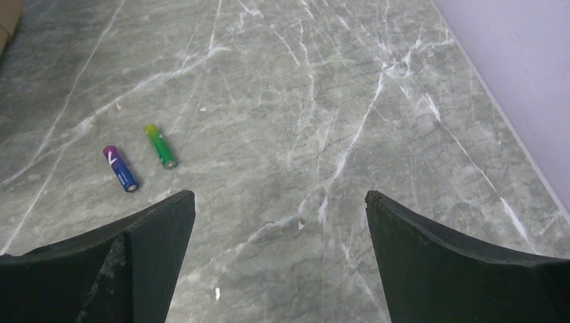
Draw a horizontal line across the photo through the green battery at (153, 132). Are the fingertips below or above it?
Below
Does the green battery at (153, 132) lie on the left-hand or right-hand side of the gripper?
Left
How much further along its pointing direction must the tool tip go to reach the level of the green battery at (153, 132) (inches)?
3.5 in
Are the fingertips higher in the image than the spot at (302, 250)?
Yes
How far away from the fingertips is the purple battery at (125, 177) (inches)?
5.4 in
